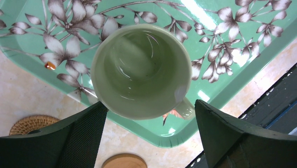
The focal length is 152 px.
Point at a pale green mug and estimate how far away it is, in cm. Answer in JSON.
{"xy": [140, 70], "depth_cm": 18.7}
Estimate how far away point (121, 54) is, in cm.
17.9
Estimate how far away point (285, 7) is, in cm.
21.4
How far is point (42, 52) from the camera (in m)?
0.194
